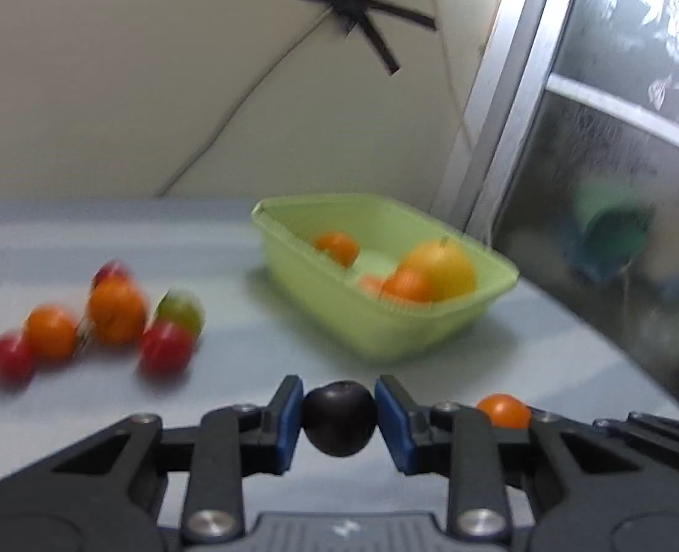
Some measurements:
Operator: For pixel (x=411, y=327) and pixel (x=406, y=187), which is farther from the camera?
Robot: pixel (x=406, y=187)
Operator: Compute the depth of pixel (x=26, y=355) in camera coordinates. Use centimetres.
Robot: 18.8
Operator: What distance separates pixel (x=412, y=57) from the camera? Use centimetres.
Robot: 54.2
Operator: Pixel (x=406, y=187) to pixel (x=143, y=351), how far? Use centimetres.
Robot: 50.7
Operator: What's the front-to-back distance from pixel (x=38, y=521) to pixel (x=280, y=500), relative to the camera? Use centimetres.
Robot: 13.2
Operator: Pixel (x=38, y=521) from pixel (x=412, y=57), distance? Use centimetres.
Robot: 60.2
